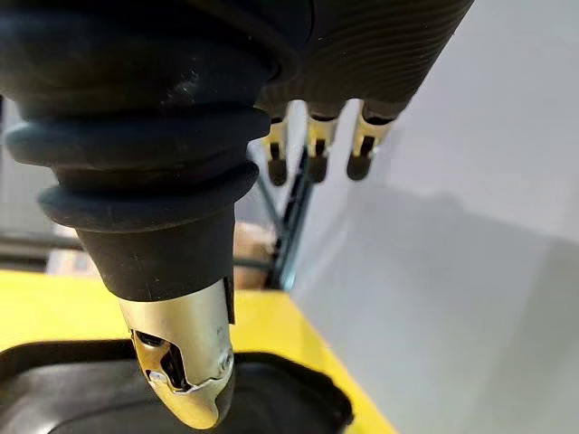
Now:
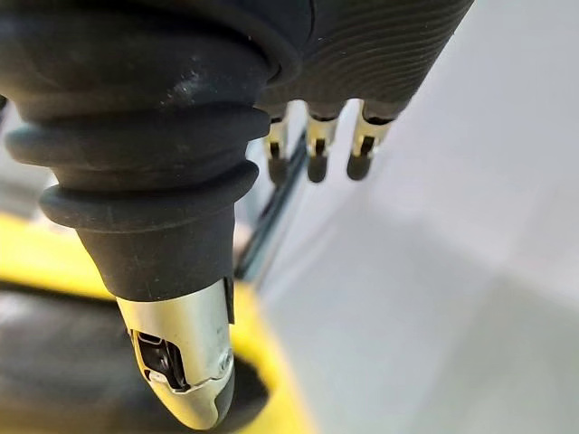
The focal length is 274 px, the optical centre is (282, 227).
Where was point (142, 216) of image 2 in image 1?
on the gripper
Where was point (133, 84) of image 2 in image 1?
on the gripper
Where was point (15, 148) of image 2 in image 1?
on the gripper
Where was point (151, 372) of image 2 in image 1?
on the gripper
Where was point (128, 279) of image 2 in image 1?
on the gripper
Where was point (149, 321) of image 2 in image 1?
on the gripper
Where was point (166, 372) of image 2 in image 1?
on the gripper
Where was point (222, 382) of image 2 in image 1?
on the gripper
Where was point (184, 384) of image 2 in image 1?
on the gripper
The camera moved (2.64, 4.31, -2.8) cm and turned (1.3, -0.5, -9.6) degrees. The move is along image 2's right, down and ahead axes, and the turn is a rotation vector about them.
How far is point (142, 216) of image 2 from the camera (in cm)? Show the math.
In image 1: it moves with the camera, so can't triangulate
Depth: about 5.1 cm
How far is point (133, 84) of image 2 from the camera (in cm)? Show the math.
In image 1: it moves with the camera, so can't triangulate
Depth: about 4.2 cm
